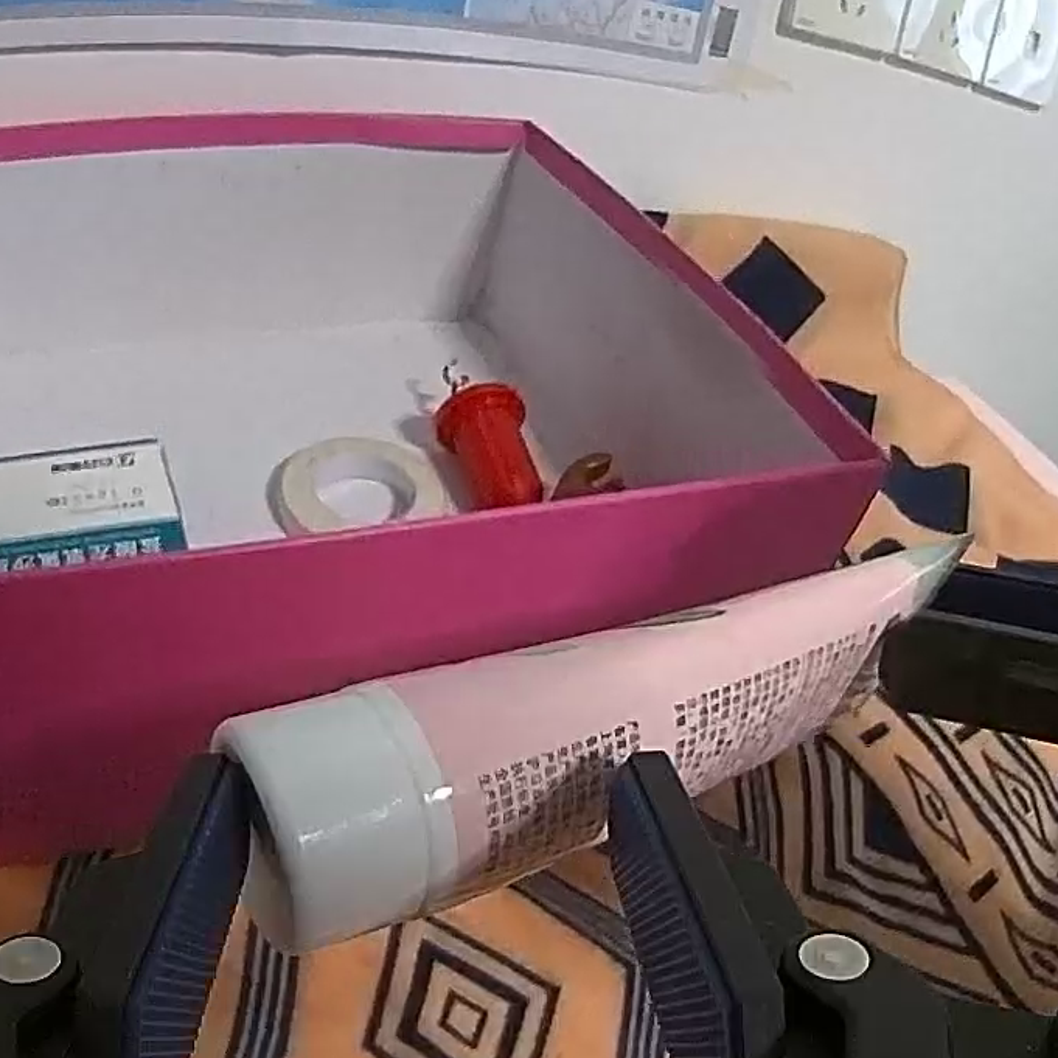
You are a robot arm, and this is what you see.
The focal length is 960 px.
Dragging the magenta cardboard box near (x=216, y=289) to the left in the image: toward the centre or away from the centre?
away from the centre
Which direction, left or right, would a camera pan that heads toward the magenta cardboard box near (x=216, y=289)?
left
